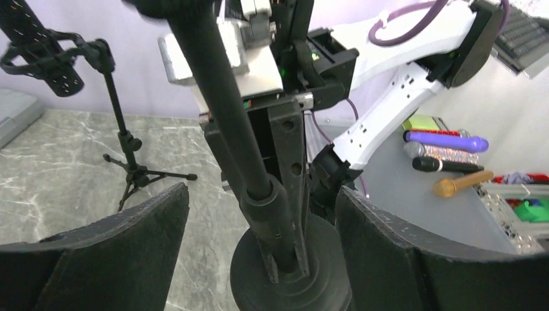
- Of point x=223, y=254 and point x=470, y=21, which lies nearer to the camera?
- Point x=470, y=21 is closest.
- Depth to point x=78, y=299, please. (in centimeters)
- 6.6cm from the camera.
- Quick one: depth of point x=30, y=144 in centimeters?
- Estimated at 57.6cm.
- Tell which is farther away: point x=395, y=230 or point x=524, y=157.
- Point x=524, y=157 is further.
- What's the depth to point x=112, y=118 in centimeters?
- I'd estimate 66.9cm.
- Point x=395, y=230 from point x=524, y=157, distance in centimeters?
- About 182.9cm apart.
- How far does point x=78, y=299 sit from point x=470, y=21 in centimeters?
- Best guess: 43.8cm.
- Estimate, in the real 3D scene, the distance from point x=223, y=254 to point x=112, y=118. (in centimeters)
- I'd say 43.3cm.
